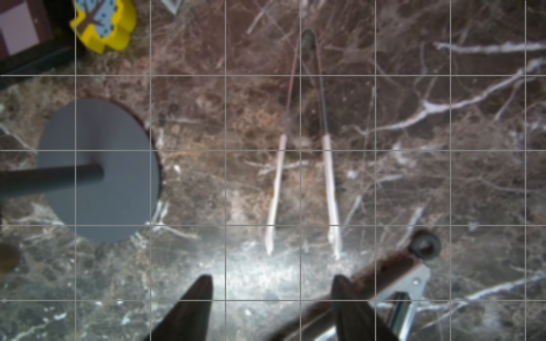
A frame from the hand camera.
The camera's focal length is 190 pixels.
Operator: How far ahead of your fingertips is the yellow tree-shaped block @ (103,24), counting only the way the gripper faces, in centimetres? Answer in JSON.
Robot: {"estimate_cm": 14.5}
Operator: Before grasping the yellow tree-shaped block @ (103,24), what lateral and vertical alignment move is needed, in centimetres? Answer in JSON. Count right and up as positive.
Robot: {"right_cm": -15.1, "up_cm": 12.5}
